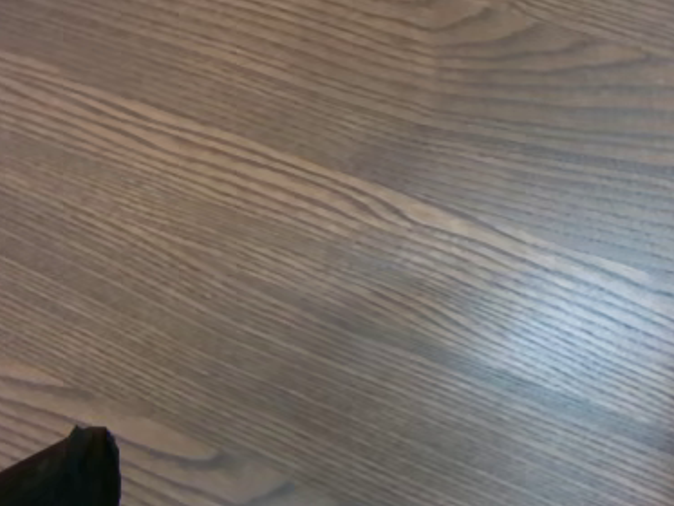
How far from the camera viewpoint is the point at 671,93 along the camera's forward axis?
30.2 centimetres

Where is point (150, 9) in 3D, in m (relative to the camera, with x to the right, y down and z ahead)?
(-0.112, -0.148, 0.373)

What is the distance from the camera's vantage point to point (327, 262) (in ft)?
1.059

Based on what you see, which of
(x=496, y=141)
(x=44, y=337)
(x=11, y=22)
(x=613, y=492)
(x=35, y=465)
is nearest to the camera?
(x=35, y=465)

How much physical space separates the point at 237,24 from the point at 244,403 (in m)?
0.221

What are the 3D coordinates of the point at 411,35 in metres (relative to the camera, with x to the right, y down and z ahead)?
(0.044, -0.126, 0.338)

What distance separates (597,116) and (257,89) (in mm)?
194

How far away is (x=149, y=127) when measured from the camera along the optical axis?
35.9cm

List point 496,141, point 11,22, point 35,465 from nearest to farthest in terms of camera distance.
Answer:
point 35,465, point 496,141, point 11,22

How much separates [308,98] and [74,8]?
0.163 m

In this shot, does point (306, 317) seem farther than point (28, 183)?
No

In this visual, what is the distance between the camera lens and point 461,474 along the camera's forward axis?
0.290m

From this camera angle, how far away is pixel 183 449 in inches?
12.61

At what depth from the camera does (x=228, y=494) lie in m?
0.311

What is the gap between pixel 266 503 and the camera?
0.307 meters

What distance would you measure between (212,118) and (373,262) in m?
0.128

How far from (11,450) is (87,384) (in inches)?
2.10

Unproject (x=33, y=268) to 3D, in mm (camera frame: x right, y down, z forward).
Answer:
(-171, 9, 356)

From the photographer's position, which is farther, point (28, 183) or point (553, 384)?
point (28, 183)

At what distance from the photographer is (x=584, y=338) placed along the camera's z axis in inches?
11.38

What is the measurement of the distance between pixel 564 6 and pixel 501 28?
1.52 inches

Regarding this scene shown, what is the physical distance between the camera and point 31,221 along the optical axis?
0.362m

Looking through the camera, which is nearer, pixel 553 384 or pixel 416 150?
pixel 553 384
